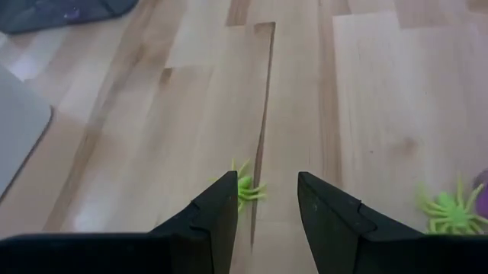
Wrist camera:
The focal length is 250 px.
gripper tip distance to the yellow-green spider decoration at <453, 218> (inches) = 3.2
